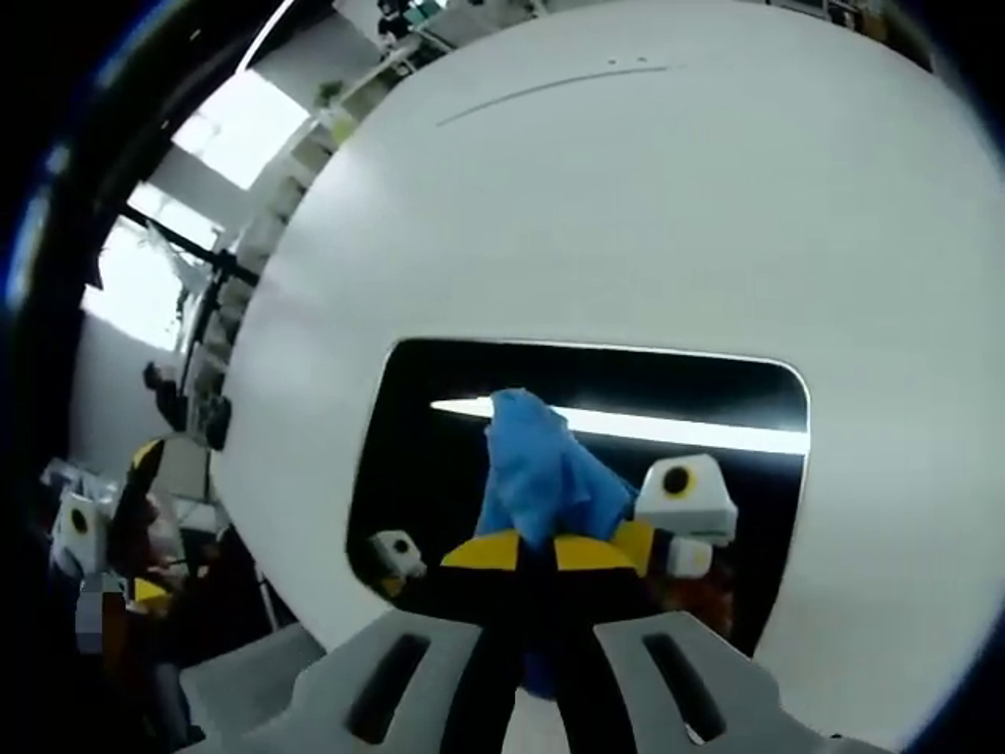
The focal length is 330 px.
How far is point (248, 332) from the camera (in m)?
0.44
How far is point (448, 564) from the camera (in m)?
0.08
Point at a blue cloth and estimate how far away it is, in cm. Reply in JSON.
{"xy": [550, 487], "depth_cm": 10.4}
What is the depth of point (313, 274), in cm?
33.6
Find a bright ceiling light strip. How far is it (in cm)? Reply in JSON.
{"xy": [594, 423], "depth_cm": 13.4}
